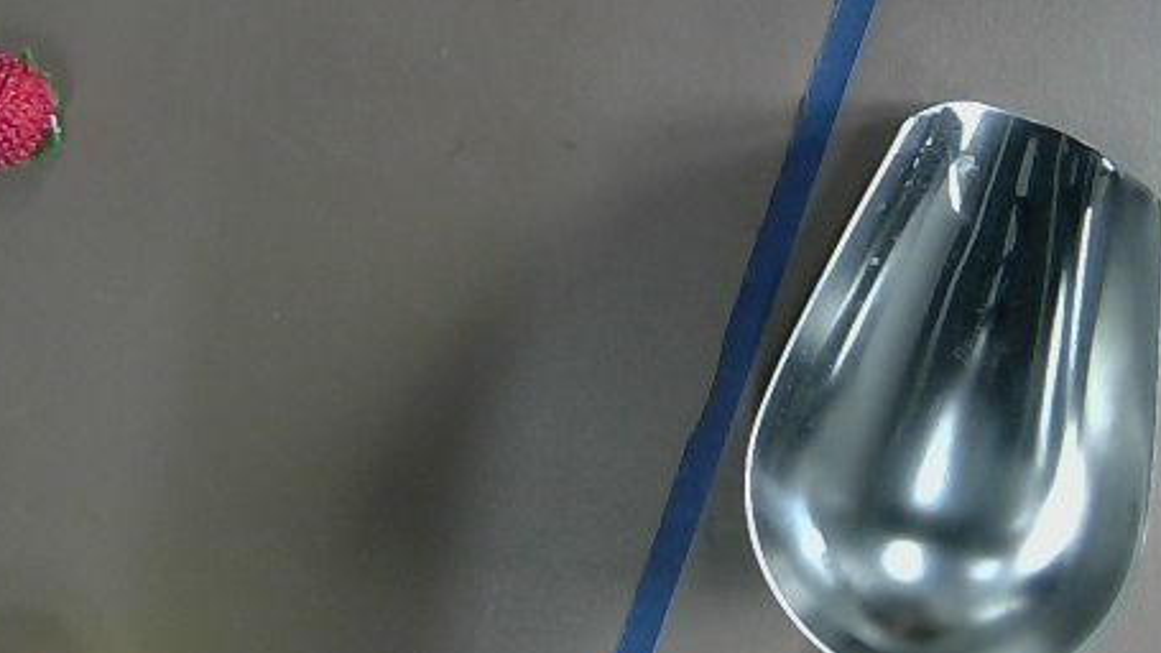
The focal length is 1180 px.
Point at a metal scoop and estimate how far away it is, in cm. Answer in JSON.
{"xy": [953, 452], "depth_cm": 30.0}
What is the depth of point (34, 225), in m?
0.339
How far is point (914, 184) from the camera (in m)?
0.306
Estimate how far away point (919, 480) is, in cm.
30.1
